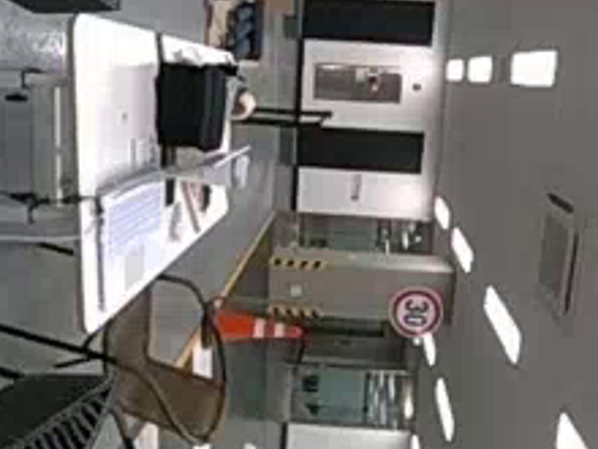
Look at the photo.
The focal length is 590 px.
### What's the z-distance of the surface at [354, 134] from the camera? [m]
About 10.18 m

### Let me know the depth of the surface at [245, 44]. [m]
About 5.37 m

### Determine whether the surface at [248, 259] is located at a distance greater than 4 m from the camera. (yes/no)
Yes

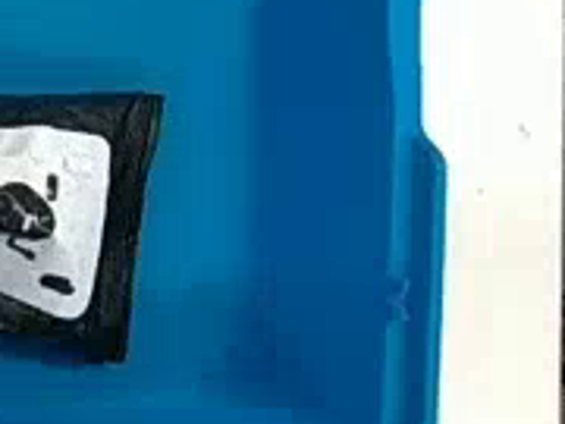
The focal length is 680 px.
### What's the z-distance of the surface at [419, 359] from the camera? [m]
About 0.22 m

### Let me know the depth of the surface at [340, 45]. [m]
About 0.24 m

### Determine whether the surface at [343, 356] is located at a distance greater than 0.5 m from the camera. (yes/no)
No

